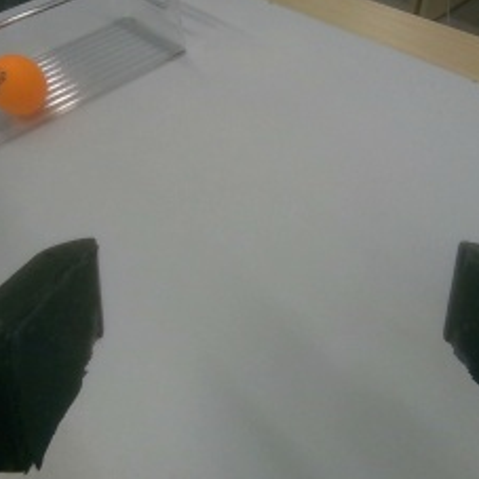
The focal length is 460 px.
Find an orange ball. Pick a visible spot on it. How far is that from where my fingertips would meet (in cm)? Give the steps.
Where the fingertips would meet: at (267, 267), depth ~ 11.2 cm
Orange ball: at (13, 79), depth ~ 29.9 cm
Forward = object depth - fingertip depth = 29.9 - 11.2 = 18.7 cm
Right of the fingertips ~ -15.1 cm
Down from the fingertips ~ -11.0 cm
Straight-line distance = sqrt(forward**2 + right**2 + down**2) = sqrt(18.7**2 + (-15.1)**2 + (-11.0)**2) = 26.4 cm
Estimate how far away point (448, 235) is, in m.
0.237
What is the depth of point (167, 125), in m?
0.315
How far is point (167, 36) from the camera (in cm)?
35.8
